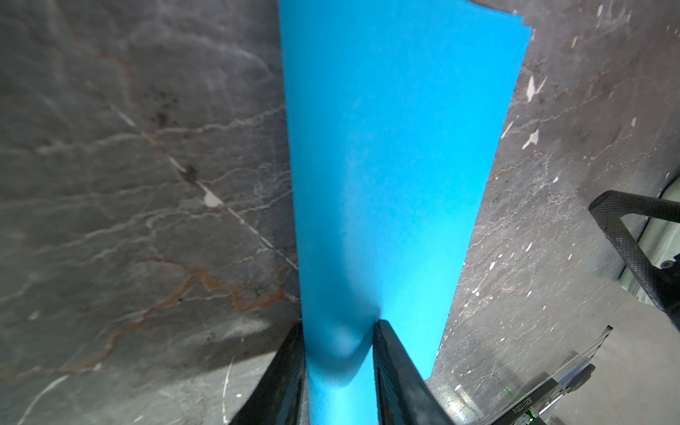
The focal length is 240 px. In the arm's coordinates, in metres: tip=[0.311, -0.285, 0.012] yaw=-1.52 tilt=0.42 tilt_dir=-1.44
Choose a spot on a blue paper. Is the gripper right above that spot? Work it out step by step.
Blue paper: pixel (395, 213)
Spot straight below the gripper: (337, 339)
Offset right in the image: about 0.022 m
Offset up in the image: about 0.049 m
Image right, in the arm's axes = (cos(yaw), sin(yaw)) = (cos(-1.52), sin(-1.52)) = (0.051, -0.999)
Image up, in the arm's axes = (-sin(yaw), cos(yaw)) = (0.999, 0.051)
Move = offset right * image right + offset up * image up = 0.022 * (0.051, -0.999) + 0.049 * (0.999, 0.051) = (0.050, -0.019) m
Goal = tip + move = (0.311, -0.285) + (0.050, -0.019) = (0.361, -0.304) m
Distance to move = sqrt(0.050^2 + (-0.019)^2) = 0.053 m
Lined up (within 0.02 m)? 0.053 >= 0.02, so no
